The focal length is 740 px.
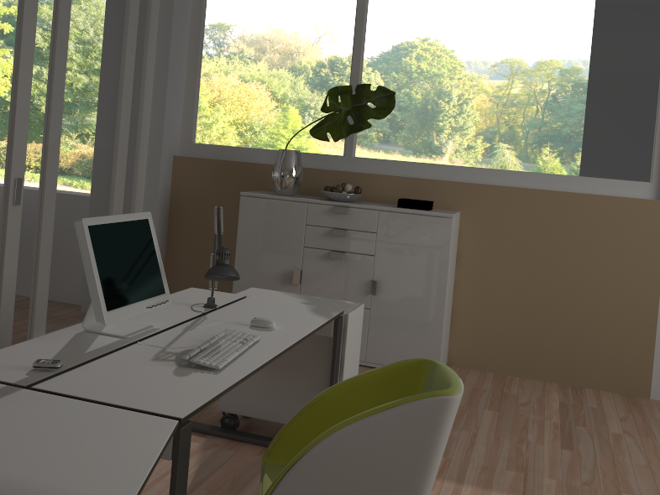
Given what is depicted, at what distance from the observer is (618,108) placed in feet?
16.2

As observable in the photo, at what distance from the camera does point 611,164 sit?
16.4 feet

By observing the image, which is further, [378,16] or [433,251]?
[378,16]

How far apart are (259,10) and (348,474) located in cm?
434

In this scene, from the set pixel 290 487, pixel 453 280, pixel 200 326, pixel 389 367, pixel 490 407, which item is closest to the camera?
pixel 290 487

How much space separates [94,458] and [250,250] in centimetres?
358

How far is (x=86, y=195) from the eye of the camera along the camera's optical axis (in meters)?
4.95

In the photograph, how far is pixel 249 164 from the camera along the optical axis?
5626 mm

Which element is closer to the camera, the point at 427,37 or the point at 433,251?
the point at 433,251

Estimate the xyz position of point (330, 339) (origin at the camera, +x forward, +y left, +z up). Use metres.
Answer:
(3.58, 0.00, -0.43)

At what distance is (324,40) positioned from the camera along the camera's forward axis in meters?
5.48

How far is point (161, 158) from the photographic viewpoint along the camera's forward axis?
5638mm

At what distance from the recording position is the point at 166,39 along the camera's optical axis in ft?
18.1

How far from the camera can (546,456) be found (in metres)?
3.85

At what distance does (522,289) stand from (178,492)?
3.55m

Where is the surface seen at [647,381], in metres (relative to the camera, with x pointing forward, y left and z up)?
(4.98, -2.09, -0.87)

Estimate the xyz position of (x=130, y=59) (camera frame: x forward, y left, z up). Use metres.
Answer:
(5.17, 1.43, 1.34)

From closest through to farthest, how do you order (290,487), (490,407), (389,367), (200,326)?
(290,487) < (389,367) < (200,326) < (490,407)

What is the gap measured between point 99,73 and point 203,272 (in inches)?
69.0

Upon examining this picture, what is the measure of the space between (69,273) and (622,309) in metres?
3.66

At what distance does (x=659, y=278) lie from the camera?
4.89 metres

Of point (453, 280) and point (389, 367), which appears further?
point (453, 280)

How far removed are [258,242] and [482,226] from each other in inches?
62.2
